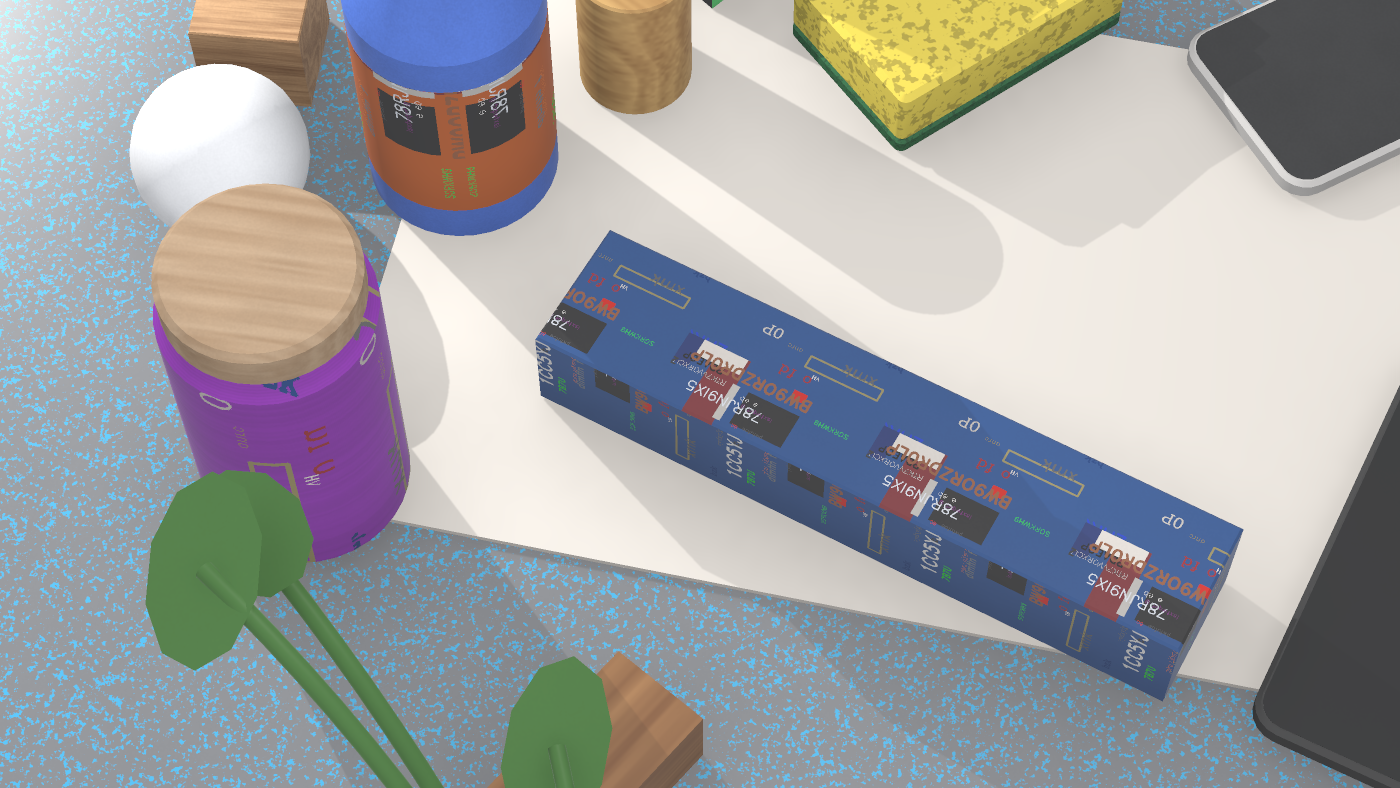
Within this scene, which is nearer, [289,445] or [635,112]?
[289,445]

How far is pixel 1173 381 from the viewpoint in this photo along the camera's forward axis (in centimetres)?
92.0

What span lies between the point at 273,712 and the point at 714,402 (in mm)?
160

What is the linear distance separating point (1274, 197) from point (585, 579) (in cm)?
26.1

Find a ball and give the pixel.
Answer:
(215, 138)

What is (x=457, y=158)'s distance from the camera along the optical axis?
90.9 cm

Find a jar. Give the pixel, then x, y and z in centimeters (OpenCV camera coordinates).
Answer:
(284, 356), at (-11.2, -1.0, 78.5)

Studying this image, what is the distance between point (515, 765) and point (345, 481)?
0.235m

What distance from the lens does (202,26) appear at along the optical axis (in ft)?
3.107

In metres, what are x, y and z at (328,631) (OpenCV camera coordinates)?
(-0.072, 0.046, 0.563)

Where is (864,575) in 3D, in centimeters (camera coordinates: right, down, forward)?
(5.0, 5.5, 88.7)

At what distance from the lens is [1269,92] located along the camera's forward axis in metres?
0.965

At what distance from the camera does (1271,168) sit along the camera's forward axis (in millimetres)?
954

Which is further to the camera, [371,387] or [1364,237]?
[1364,237]

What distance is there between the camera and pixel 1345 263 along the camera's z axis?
94.2 centimetres

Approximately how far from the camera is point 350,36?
88.4 cm

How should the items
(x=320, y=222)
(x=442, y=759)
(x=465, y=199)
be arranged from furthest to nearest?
1. (x=465, y=199)
2. (x=442, y=759)
3. (x=320, y=222)

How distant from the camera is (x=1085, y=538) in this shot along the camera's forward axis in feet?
2.798

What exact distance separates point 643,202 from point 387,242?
0.084 metres
